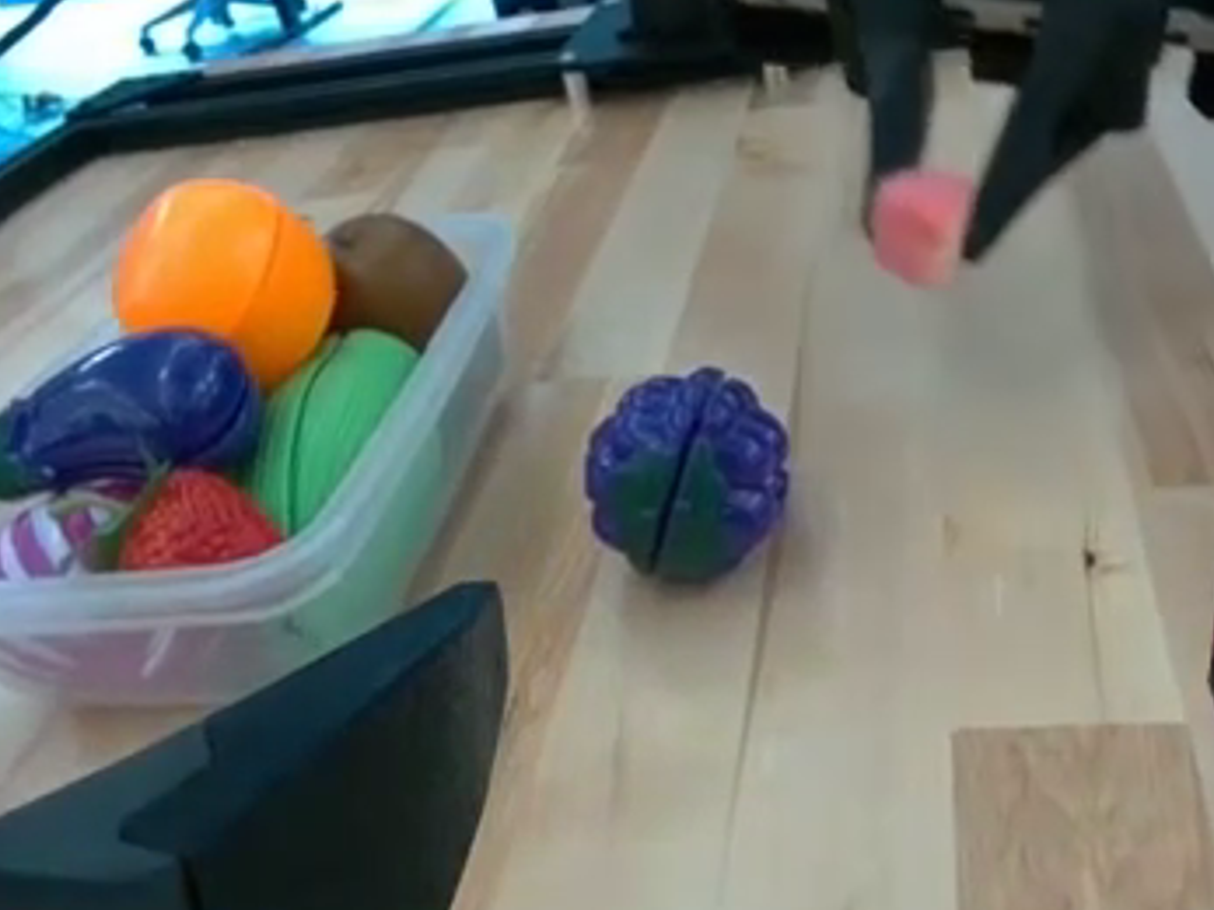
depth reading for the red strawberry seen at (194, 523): 23.8 centimetres
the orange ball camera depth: 27.9 centimetres
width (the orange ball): 5.1 centimetres
